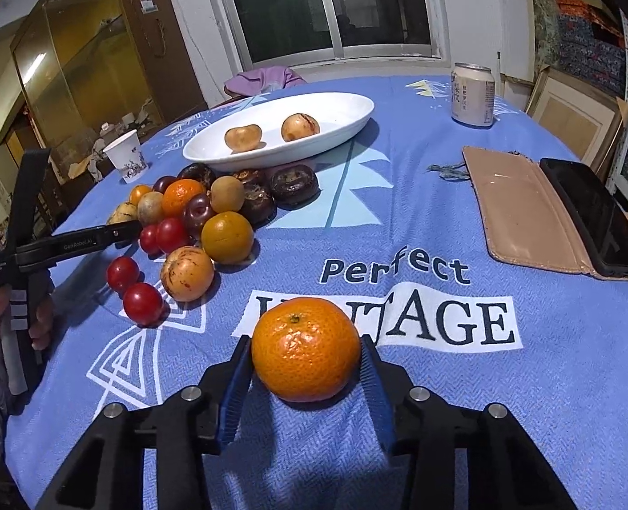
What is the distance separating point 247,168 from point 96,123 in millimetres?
1914

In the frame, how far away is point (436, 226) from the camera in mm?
179

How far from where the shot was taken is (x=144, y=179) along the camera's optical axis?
392 millimetres

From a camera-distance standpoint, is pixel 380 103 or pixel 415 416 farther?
pixel 380 103

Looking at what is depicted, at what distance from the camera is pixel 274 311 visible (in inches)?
4.38

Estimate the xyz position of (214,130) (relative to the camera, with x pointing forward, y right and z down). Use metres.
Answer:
(0.380, -0.155, -0.198)

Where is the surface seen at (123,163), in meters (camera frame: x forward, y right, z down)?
(0.381, -0.335, -0.169)

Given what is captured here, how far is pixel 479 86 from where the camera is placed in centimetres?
26.2

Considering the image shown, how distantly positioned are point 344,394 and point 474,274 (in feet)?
0.343

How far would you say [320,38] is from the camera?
1.176 meters

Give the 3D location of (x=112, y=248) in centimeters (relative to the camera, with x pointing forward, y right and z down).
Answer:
(25.7, -23.4, -1.1)

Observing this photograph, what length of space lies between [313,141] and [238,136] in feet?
0.363

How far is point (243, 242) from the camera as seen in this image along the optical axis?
18.1 cm

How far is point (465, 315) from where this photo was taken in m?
0.128

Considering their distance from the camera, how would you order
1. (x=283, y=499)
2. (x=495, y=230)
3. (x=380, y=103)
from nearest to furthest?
(x=283, y=499), (x=495, y=230), (x=380, y=103)

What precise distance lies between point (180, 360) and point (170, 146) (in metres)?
0.532

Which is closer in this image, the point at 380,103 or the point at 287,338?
the point at 287,338

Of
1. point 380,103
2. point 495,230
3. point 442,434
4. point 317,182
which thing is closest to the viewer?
point 442,434

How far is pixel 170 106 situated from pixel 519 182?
4.819 feet

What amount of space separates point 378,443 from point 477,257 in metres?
0.127

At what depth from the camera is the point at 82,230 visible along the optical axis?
6.44 inches

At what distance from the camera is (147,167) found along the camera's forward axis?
0.430 metres

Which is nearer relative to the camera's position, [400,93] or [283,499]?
[283,499]
